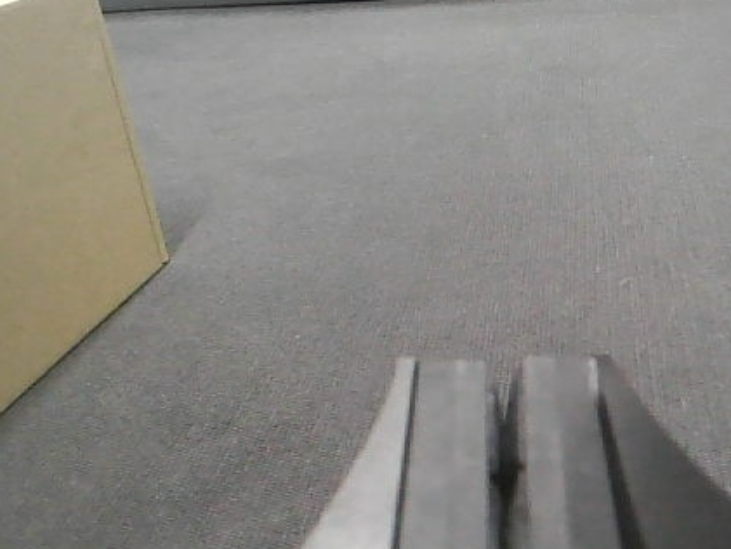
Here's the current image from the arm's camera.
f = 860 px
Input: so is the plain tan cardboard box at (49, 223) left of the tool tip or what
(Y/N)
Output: Y.
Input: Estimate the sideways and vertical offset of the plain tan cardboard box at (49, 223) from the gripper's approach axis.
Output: 198 mm left, 86 mm down.
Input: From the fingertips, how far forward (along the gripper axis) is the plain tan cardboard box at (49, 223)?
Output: 258 mm.
